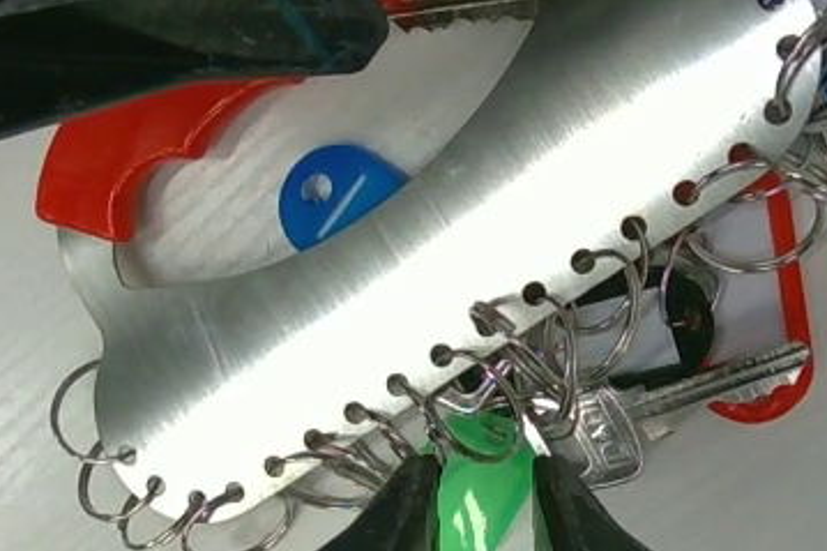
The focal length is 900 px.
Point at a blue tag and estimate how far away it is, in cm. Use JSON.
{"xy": [337, 183], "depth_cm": 16.5}
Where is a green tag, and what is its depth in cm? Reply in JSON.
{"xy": [480, 499], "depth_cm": 17.7}
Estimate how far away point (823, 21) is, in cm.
14.5
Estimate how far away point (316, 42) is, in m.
0.13
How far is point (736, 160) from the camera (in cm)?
14.7
